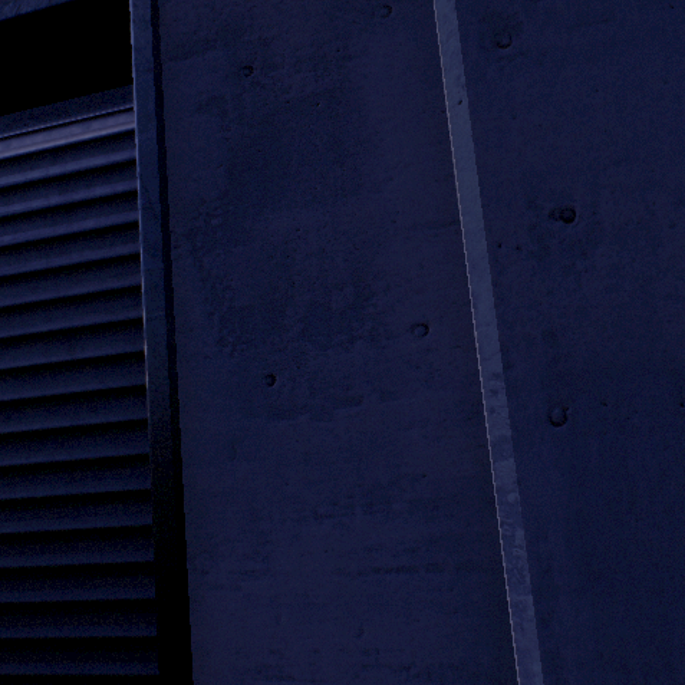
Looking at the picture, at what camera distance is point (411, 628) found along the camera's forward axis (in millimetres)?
1274

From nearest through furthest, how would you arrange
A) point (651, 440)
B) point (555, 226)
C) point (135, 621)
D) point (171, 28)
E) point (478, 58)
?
point (651, 440) → point (555, 226) → point (478, 58) → point (171, 28) → point (135, 621)

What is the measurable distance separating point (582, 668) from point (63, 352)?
6.92 ft

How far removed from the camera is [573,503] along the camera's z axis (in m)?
1.00

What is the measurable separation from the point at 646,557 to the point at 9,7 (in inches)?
107

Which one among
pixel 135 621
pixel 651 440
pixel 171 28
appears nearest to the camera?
pixel 651 440

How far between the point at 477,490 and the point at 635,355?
551mm

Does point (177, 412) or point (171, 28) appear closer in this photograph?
point (177, 412)

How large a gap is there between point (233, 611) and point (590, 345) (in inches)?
50.3

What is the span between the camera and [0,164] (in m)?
2.23

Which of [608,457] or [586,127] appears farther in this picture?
[586,127]

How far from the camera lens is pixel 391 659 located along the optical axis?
128cm

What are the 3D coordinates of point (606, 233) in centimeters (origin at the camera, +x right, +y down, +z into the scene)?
(63, -26, 104)

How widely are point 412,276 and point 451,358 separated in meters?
0.27

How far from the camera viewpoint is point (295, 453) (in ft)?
4.65

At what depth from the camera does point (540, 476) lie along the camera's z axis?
40.5 inches

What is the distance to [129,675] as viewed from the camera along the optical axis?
1.81m

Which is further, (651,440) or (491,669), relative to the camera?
(491,669)

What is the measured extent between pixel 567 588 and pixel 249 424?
3.20 ft

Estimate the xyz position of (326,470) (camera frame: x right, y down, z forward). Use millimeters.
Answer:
(-42, 384, 1386)

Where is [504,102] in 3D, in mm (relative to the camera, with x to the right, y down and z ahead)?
(415, -608, 1139)

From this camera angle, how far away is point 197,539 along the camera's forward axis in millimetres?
1476

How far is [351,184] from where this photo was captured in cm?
146
